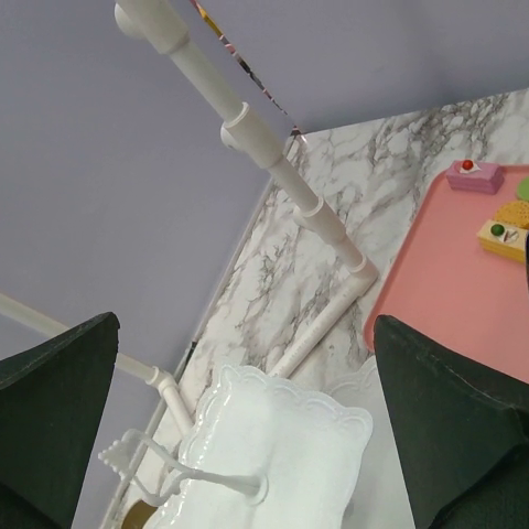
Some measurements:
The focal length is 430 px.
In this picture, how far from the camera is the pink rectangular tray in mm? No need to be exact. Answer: about 544 millimetres
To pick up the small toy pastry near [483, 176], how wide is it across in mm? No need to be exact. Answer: about 37 millimetres
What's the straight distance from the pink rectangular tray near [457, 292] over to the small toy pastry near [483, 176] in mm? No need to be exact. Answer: about 162 millimetres
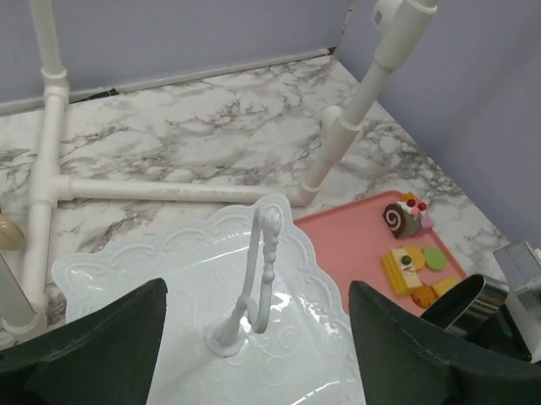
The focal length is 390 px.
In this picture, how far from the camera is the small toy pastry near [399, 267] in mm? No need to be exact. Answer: about 568 millimetres
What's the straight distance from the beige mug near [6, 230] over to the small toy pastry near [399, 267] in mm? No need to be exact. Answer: about 498 millimetres
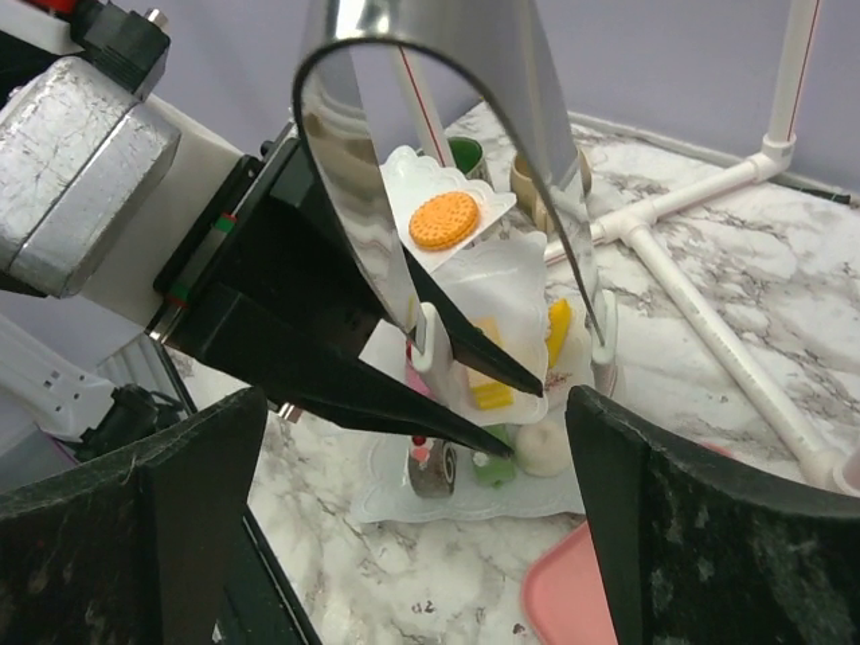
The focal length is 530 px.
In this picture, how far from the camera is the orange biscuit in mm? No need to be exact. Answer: about 350 millimetres
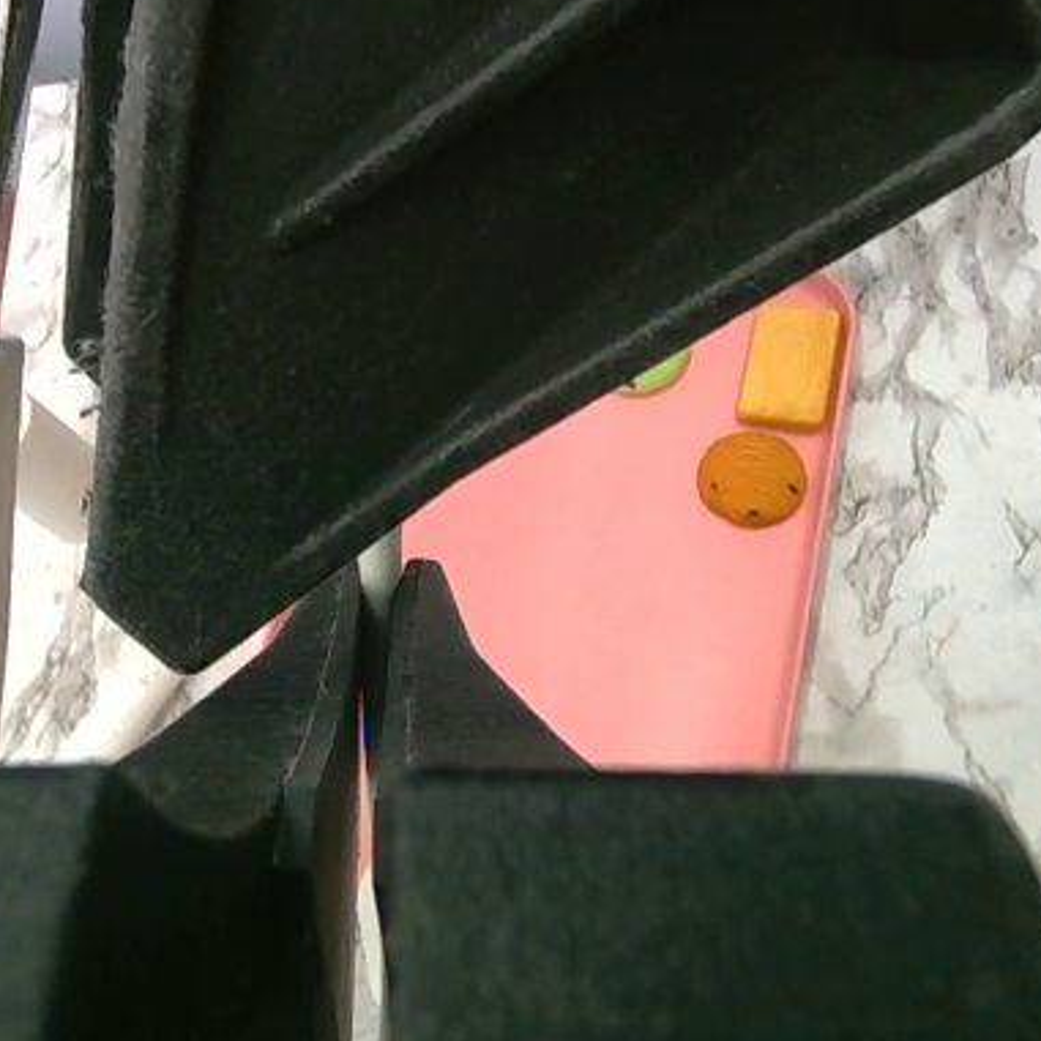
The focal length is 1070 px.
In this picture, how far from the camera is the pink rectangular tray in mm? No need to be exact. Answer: about 432 millimetres
